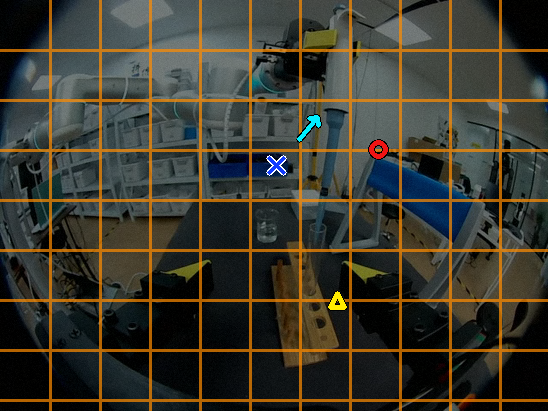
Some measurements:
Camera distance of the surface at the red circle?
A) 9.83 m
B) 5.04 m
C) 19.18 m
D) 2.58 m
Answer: D
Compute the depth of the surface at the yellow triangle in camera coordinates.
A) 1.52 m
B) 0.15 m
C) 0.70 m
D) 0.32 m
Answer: D
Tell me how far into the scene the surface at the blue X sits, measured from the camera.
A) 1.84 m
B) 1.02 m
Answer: A
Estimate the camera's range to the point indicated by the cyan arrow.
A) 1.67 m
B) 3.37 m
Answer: A
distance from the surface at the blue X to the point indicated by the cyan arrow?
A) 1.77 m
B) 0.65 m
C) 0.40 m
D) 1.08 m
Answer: B
